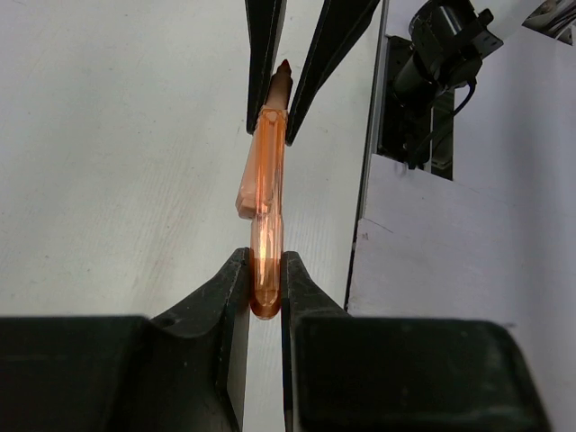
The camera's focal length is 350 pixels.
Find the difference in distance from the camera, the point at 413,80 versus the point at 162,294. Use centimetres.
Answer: 9.8 centimeters.
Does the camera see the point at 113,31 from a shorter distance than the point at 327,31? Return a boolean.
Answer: False
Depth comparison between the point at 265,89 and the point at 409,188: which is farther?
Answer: The point at 409,188.
